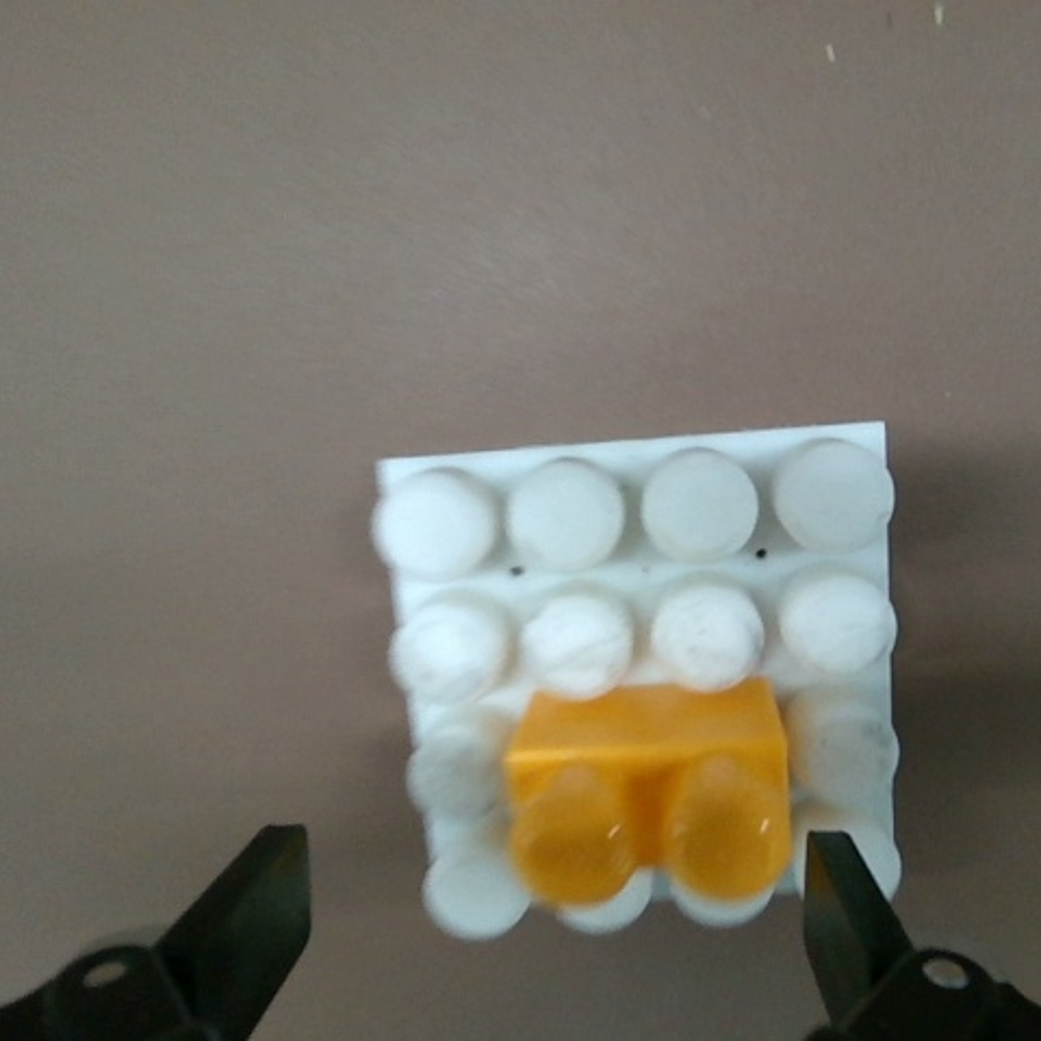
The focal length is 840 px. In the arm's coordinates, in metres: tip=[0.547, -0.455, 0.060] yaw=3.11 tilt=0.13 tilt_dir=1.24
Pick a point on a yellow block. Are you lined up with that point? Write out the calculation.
Yellow block: pixel (651, 792)
Where the gripper would land: (564, 826)
Gap right in the image: about 0.018 m
Gap up in the image: about 0.000 m
Image right, in the arm's axes = (cos(yaw), sin(yaw)) = (cos(3.11), sin(3.11)) = (-1.000, 0.032)
Image up, in the arm's axes = (-sin(yaw), cos(yaw)) = (-0.032, -1.000)
Move = gap right * image right + gap up * image up = 0.018 * (-1.000, 0.032) + 0.000 * (-0.032, -1.000) = (-0.018, 0.001) m
New position = tip + move = (0.547, -0.455) + (-0.018, 0.001) = (0.529, -0.454) m
Distance to move = sqrt((-0.018)^2 + 0.001^2) = 0.018 m
Lined up (within 0.02 m)? 0.018 < 0.02, so yes
